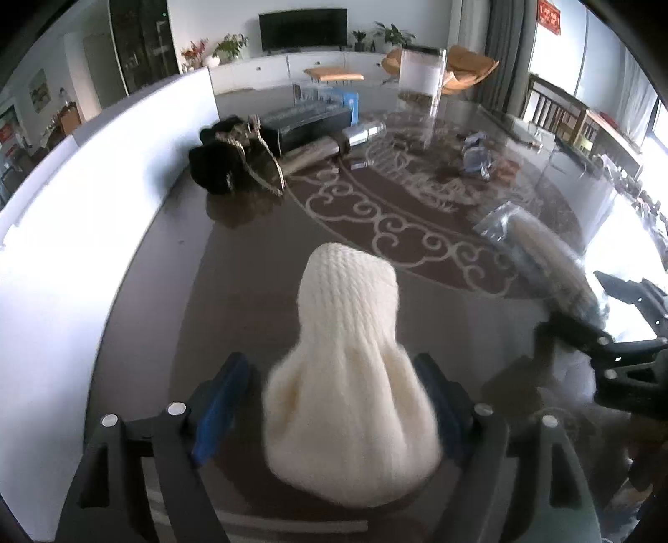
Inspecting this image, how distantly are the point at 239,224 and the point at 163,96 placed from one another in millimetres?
169

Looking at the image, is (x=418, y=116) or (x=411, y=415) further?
(x=418, y=116)

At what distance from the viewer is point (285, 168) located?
20.4 cm

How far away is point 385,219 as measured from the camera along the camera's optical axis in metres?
0.177

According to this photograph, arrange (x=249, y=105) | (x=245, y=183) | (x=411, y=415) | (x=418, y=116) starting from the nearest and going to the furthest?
(x=411, y=415) → (x=245, y=183) → (x=418, y=116) → (x=249, y=105)

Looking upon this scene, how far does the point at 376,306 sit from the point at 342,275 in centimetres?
2.0

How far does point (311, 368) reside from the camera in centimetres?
9.2

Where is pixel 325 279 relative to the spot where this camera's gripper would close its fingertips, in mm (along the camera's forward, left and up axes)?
(-20, 1, 38)

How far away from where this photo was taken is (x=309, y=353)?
96 mm

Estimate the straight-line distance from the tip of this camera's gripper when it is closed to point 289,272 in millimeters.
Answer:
54

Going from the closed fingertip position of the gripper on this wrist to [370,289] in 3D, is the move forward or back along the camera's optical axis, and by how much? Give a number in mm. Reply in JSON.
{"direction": "back", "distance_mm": 23}

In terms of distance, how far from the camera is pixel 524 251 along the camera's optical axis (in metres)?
0.163

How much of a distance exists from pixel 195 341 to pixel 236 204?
0.114 m

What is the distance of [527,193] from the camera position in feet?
0.692

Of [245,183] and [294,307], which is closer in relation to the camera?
[294,307]

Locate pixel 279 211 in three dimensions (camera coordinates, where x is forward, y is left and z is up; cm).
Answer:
(18.3, 3.7, 5.7)

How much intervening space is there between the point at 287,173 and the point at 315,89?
0.174 m

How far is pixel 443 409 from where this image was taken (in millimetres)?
78

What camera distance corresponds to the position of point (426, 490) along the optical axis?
0.283 feet

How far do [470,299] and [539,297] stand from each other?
6.6 centimetres

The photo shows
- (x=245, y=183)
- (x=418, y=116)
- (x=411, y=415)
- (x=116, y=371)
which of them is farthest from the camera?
(x=418, y=116)

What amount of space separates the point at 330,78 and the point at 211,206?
5.541 ft

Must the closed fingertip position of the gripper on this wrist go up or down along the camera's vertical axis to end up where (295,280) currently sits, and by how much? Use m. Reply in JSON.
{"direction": "up", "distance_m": 0.038}

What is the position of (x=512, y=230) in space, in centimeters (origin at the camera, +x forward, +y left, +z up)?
(17.0, -15.3, 4.7)

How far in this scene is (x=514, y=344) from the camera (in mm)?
124

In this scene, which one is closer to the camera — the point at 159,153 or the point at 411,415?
the point at 411,415

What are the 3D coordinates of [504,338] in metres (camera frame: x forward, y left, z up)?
(0.126, -0.106, -0.031)
